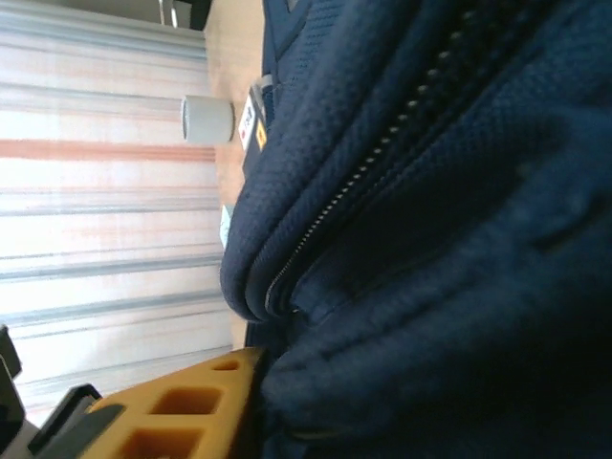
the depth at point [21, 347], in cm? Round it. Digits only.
62
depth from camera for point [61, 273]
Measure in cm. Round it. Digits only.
66
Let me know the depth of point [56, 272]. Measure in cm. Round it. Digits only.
65
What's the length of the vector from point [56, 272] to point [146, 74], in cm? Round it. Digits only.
42
